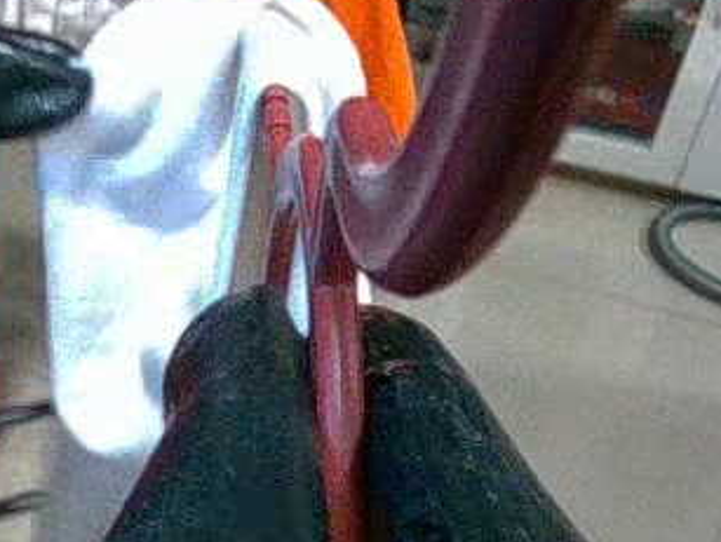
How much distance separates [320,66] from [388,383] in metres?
0.110

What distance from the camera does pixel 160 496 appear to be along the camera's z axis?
65 millimetres

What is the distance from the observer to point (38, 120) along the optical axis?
7.97 inches

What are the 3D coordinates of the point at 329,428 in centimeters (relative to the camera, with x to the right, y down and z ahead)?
(-0.2, 1.2, 7.3)

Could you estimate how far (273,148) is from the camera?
0.471ft

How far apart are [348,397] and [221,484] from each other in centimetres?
1.5

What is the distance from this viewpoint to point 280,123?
147mm

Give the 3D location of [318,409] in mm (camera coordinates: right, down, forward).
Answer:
(-3, 11, 74)

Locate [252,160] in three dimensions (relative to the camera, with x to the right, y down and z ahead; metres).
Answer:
(-0.018, -0.019, 0.158)

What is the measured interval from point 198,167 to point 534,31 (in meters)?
0.151

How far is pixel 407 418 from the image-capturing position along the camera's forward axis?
0.073 m

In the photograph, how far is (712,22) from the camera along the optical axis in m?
1.544

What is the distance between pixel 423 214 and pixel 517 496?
0.92 inches

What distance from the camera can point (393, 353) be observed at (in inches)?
3.13

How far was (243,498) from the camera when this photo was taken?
0.062 m

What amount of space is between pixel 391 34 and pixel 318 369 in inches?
29.41

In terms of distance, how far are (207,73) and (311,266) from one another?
0.123 metres

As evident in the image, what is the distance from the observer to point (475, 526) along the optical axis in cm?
6.5
